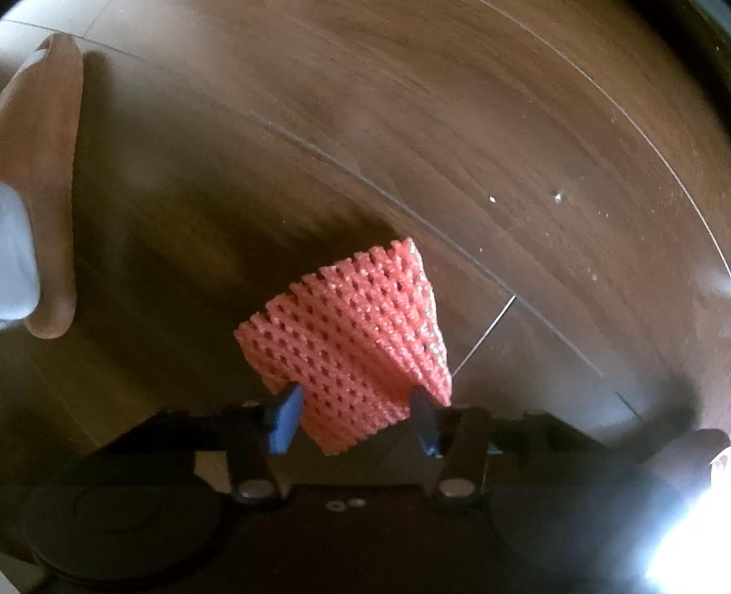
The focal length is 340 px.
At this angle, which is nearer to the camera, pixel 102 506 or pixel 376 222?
pixel 102 506

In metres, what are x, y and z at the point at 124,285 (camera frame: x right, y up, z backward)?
(-0.146, 0.016, -0.171)

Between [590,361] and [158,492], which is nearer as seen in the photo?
[158,492]

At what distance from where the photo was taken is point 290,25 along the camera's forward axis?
135 millimetres

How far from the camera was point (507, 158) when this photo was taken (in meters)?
0.146

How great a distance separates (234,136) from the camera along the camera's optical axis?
5.95 inches

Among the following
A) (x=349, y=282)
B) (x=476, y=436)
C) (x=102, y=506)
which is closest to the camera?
(x=102, y=506)

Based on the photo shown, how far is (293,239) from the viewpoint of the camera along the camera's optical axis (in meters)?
0.161

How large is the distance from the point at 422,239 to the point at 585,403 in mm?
142

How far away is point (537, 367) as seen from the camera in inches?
6.55

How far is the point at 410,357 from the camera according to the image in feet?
0.439

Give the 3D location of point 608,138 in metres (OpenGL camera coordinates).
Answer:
(0.142, 0.099, -0.137)

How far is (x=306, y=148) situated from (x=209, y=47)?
99 millimetres

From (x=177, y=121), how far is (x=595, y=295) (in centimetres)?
25.6

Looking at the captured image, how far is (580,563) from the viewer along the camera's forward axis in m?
0.032

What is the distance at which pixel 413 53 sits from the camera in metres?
0.137

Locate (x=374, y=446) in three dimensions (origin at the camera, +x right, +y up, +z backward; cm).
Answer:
(0.8, -7.6, -18.1)

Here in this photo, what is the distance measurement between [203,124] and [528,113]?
17.4 centimetres

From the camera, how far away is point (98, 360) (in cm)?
18.4

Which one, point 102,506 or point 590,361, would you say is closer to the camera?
point 102,506

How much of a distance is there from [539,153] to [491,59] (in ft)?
0.191

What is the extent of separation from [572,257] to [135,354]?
0.263 metres

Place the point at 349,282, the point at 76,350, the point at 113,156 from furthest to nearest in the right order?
the point at 76,350
the point at 113,156
the point at 349,282
